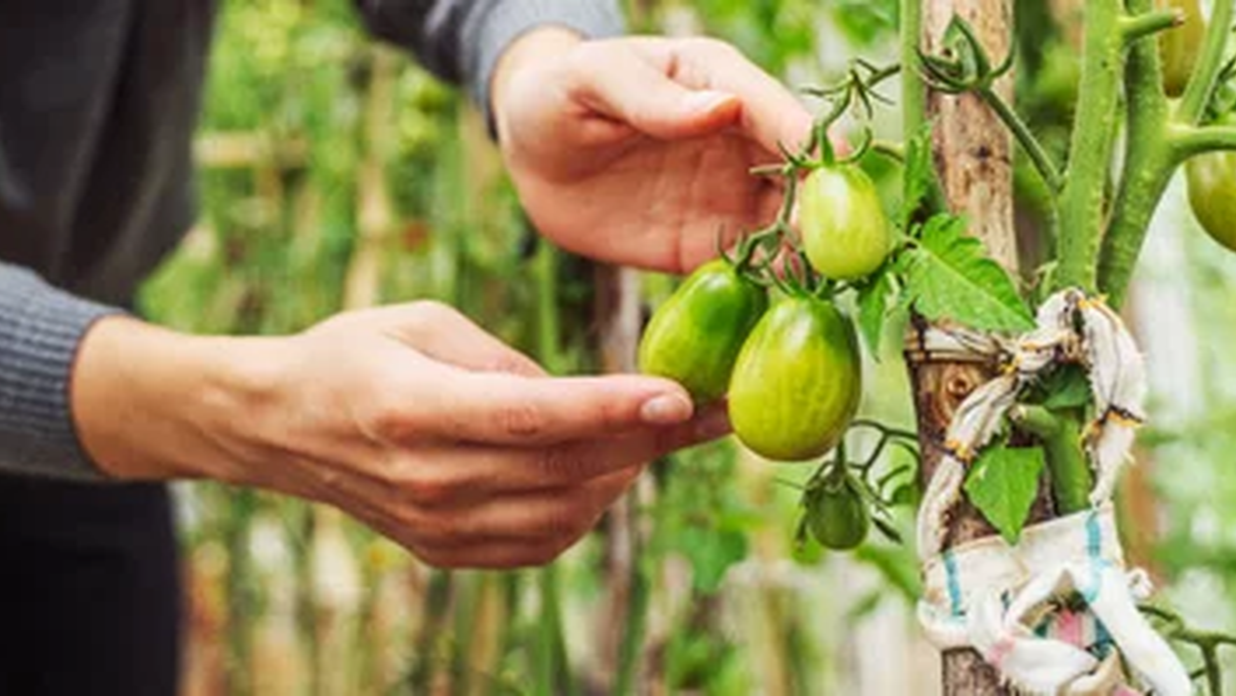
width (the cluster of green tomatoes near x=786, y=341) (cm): 7
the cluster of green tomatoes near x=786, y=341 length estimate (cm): 12
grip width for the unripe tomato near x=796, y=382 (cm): 4
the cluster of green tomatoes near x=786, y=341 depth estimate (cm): 99
